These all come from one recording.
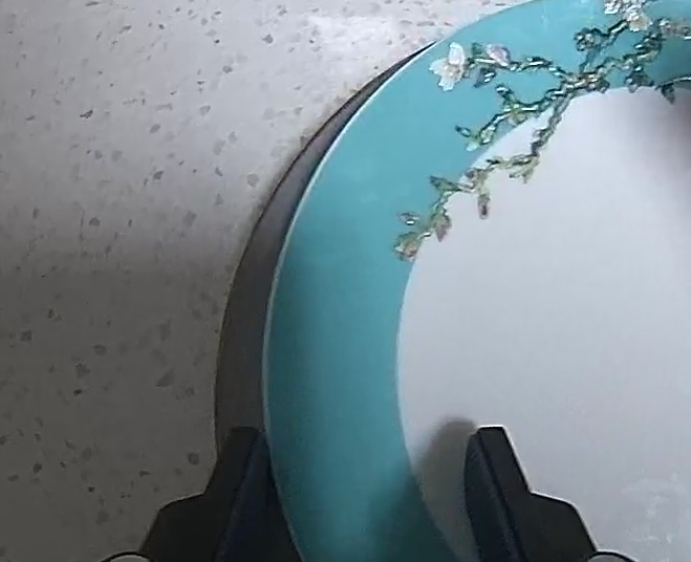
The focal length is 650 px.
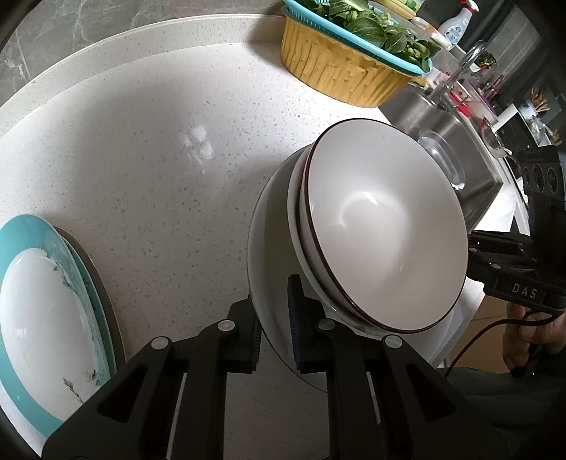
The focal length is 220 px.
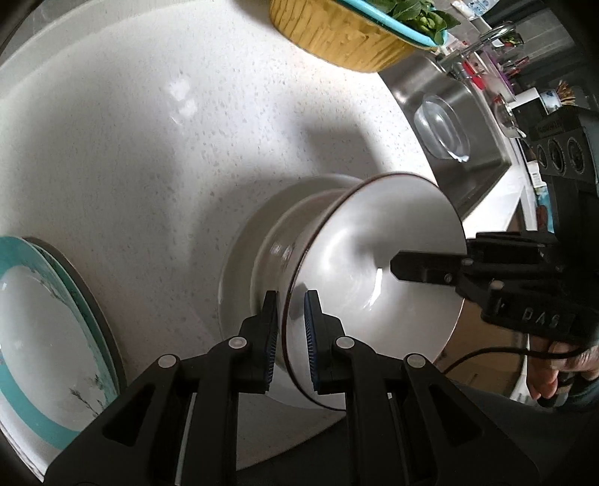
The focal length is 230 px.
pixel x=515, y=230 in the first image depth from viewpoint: 0.155 m
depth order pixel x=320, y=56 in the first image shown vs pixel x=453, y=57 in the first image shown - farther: Pixel x=320, y=56 in the first image shown
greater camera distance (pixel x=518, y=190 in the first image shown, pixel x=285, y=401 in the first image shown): Pixel x=518, y=190 in the first image shown
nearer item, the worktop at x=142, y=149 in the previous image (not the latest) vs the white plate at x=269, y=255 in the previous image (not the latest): The white plate
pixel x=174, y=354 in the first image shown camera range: 0.163 m
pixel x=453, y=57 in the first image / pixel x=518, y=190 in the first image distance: 0.037 m
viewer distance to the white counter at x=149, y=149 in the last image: 0.146 m
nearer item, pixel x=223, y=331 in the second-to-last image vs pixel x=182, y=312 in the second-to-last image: Pixel x=223, y=331 in the second-to-last image
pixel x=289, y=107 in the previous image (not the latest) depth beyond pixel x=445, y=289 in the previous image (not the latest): 0.136 m
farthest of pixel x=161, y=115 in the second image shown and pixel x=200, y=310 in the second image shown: Pixel x=161, y=115 in the second image shown
